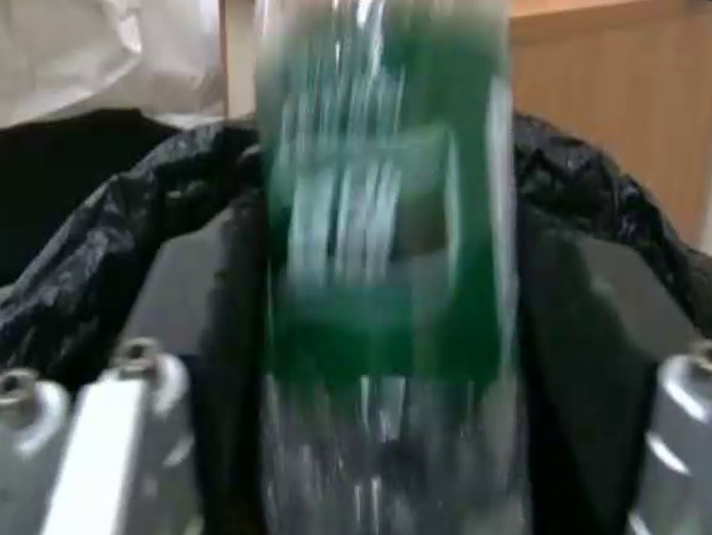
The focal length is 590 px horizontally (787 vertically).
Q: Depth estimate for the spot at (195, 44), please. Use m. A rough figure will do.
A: About 0.67 m.
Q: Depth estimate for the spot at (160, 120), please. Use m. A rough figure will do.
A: About 0.69 m.
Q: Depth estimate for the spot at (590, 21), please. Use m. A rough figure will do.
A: About 0.41 m.
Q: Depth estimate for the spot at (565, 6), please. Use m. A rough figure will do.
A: About 0.40 m.
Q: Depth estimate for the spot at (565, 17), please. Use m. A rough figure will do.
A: About 0.39 m.
